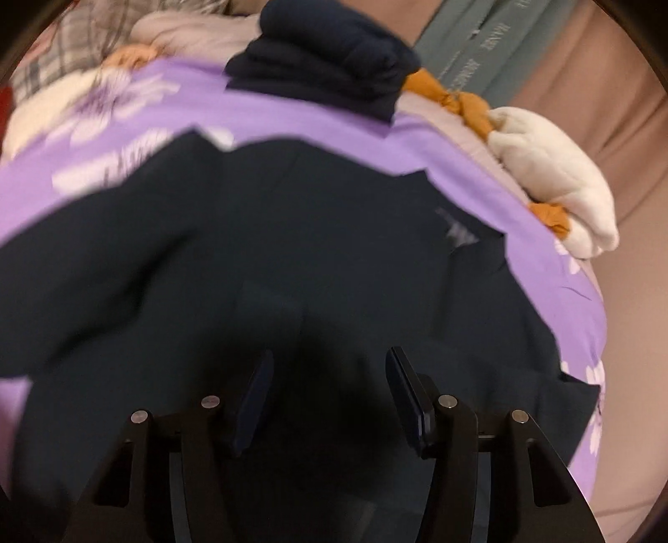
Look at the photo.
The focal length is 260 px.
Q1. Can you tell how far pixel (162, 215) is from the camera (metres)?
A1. About 0.130m.

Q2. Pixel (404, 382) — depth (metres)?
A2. About 0.089m.

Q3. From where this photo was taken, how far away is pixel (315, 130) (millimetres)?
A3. About 312mm.

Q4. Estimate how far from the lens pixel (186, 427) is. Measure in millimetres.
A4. About 60mm.

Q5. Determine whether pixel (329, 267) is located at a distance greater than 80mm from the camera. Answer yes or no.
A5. Yes.

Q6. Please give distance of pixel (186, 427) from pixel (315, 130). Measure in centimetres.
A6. About 36.2cm.

